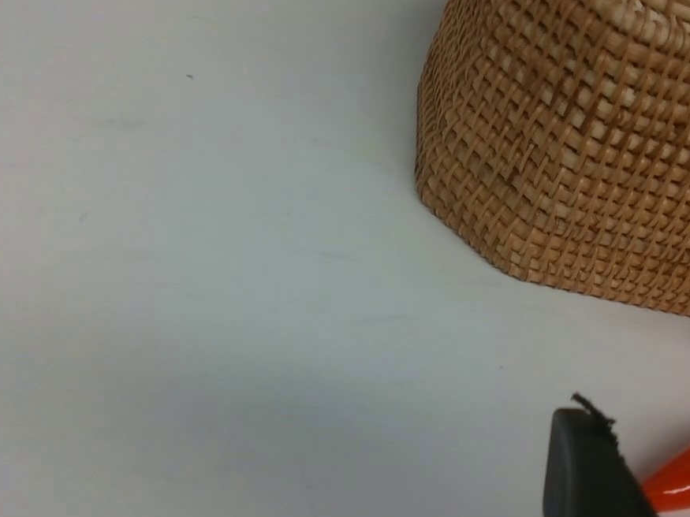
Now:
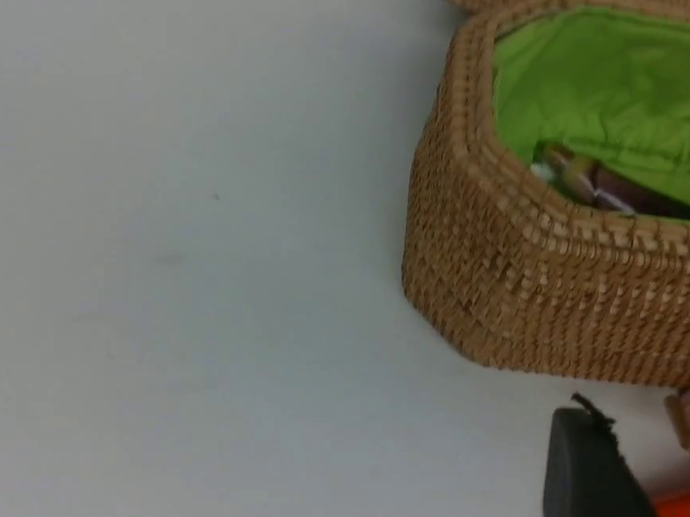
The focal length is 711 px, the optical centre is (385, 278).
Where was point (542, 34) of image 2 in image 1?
out of view
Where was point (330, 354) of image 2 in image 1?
[330, 241]
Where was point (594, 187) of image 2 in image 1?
hidden
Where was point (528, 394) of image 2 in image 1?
[573, 319]
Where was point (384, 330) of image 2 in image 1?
[396, 228]
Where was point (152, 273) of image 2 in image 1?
[103, 134]
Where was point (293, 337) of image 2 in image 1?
[284, 219]
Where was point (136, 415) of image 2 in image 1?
[67, 270]
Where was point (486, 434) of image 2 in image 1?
[531, 346]
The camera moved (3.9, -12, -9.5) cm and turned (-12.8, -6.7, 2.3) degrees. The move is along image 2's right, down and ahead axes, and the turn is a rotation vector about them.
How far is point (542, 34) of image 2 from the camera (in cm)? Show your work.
Same point in image 1: out of view, so can't triangulate
Depth by eye ≈ 37.6 cm
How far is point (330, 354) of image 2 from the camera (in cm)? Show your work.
Same point in image 1: (330, 241)
Lens distortion: small
With the camera's turn undone = (330, 241) rotated by (12.8, 6.7, -2.3) degrees = (408, 78)
Parallax in y = 78 - 354 = -276 px
Pixels from centre = 78 - 278 = -200 px
Depth = (focal length · move down - pixels from centre · move ahead) / parallax = (711 · (-12) - (-200) · (-9.5)) / (-276) = (-8532 - 1900) / (-276) = -10432 / (-276) = 37.8 cm
